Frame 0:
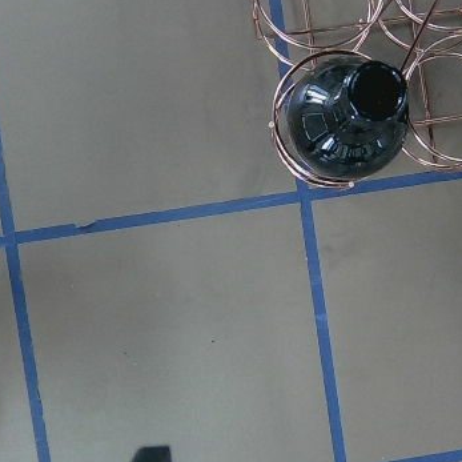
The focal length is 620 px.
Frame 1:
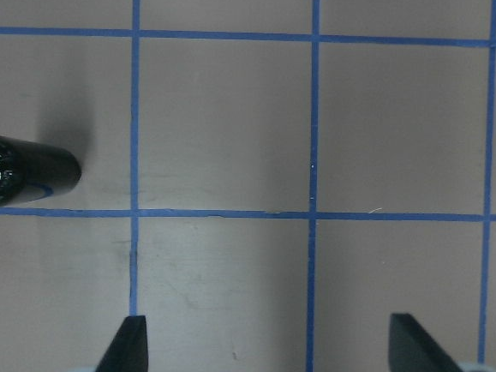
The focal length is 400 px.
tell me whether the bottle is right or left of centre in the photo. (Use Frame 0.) right
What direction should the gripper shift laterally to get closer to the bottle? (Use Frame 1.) left
